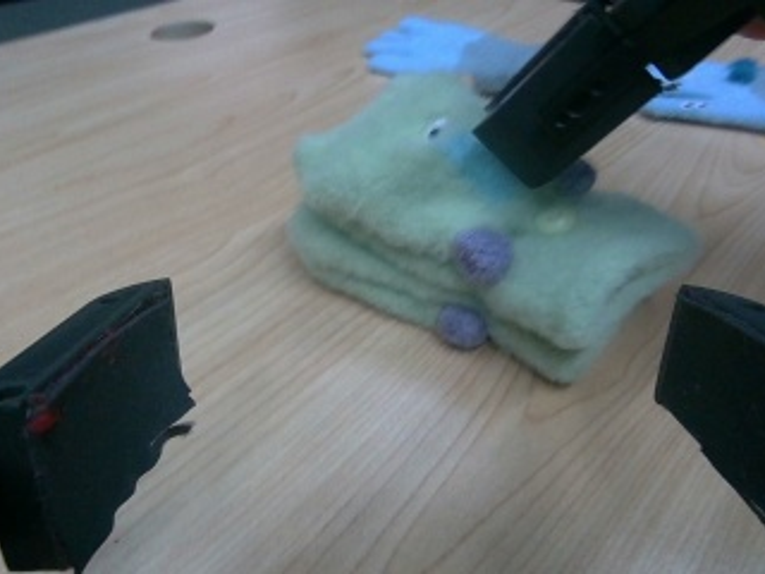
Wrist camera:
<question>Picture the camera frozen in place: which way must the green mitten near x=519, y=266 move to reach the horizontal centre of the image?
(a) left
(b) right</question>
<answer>a</answer>
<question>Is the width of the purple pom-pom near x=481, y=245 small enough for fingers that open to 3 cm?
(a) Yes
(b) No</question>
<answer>a</answer>
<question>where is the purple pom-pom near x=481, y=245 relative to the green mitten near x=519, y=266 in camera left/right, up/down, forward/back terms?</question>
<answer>left 1.1 cm, up 0.6 cm, back 0.2 cm</answer>
